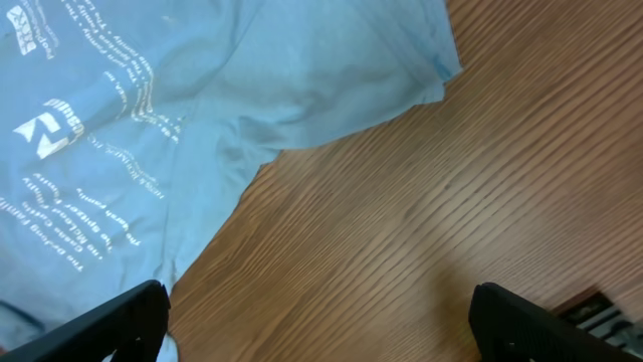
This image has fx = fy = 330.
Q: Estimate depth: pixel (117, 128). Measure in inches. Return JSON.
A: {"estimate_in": 12.0}
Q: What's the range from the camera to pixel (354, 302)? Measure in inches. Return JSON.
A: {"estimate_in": 14.0}
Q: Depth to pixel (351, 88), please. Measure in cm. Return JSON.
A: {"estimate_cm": 27.5}
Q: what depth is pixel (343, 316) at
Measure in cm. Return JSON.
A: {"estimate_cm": 36.4}
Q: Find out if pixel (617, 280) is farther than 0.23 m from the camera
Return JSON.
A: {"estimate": true}
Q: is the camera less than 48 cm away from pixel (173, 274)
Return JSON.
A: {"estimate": true}
